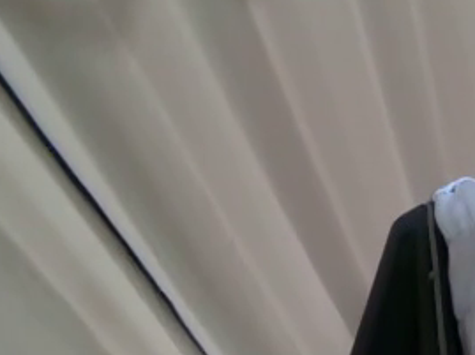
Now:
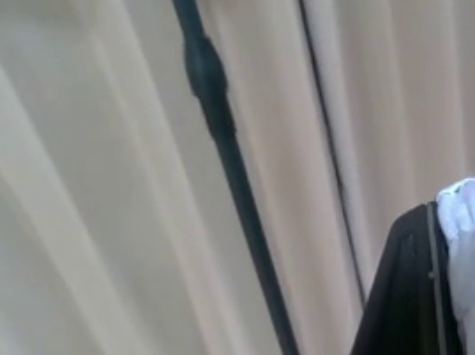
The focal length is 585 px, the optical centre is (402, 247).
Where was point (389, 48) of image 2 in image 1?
[161, 127]
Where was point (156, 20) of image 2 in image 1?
out of view
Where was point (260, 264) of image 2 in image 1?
out of view
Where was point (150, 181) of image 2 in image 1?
out of view
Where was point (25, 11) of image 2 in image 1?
out of view
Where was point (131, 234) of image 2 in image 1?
out of view
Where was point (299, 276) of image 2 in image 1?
out of view
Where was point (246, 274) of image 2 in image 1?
out of view
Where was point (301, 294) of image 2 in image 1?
out of view
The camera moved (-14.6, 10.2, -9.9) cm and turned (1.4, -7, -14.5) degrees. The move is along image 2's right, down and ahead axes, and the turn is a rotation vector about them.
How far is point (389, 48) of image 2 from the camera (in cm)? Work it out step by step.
In image 1: (161, 127)
Lens distortion: small
Without the rotation = (161, 127) rotated by (-1.4, 7, 14.5) degrees = (275, 101)
Shift in x = 275 − 389 = -114 px
Pixels from centre = 275 − 402 = -127 px
Depth = (focal length × move right − pixels from centre × move ahead) / shift = (585 × (-14.6) − (-127) × (-9.9)) / (-114) = (-8541 − 1257.3) / (-114) = -9798.3 / (-114) = 85.9 cm
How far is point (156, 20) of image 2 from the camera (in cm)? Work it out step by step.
In image 1: out of view, so can't triangulate
Estimated depth ≈ 74.5 cm
